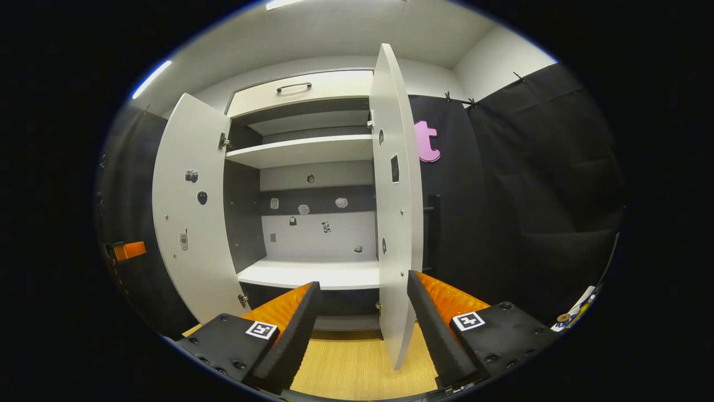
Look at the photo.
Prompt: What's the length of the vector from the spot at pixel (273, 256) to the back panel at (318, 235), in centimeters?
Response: Estimated: 25.6 cm.

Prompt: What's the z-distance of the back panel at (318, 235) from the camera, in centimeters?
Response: 74.3 cm, roughly.

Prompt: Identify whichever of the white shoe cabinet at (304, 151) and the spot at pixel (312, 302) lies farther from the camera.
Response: The more distant is the white shoe cabinet at (304, 151).

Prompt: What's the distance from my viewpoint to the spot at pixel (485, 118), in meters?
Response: Somewhere near 0.813 m.

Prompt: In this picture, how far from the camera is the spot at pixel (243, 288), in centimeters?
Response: About 47.3 cm.

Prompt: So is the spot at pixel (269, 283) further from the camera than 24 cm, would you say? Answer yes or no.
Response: Yes.

